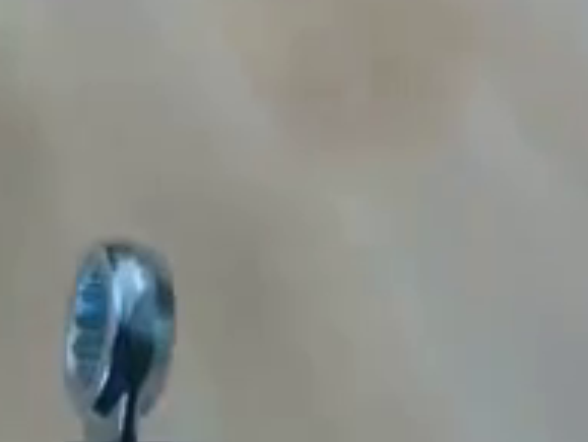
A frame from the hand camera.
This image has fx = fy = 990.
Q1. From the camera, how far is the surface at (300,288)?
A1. Approx. 20.4 cm.

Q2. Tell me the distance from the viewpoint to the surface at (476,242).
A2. Approx. 20.4 cm.

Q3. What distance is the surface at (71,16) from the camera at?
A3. Approx. 24.7 cm.

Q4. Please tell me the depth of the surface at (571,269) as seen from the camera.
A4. Approx. 20.0 cm.

